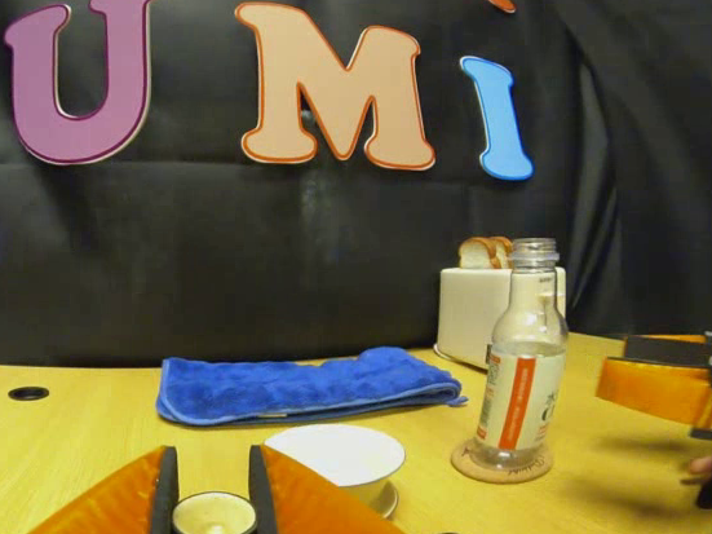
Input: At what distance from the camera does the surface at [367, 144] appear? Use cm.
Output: 63.1 centimeters
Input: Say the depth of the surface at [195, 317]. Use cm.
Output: 54.9 centimeters
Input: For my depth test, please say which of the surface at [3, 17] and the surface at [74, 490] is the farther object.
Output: the surface at [3, 17]
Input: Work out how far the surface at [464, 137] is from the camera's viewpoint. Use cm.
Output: 72.2 centimeters
